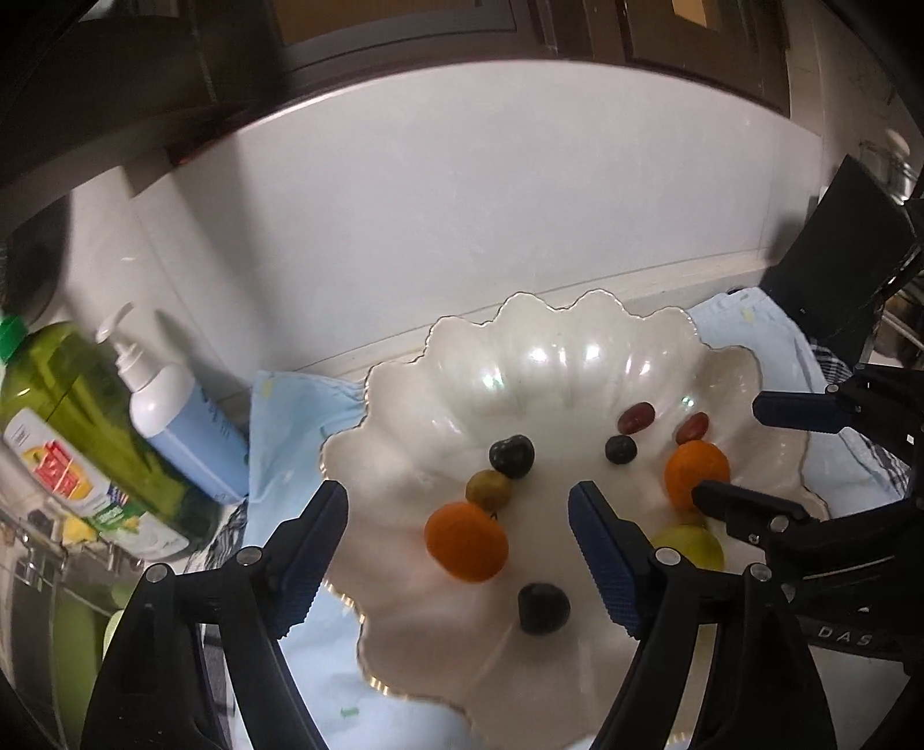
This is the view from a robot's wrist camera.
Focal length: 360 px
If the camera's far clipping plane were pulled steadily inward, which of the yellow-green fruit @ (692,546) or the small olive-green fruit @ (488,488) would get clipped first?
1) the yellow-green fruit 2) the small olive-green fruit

2

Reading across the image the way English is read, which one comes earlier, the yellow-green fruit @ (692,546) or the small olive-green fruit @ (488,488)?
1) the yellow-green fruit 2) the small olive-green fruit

2

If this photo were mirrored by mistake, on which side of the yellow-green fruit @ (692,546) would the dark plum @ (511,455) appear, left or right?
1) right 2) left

1

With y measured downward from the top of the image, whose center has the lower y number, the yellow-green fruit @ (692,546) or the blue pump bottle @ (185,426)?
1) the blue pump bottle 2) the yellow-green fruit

1

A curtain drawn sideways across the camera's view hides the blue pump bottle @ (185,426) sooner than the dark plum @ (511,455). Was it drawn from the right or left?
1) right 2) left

2

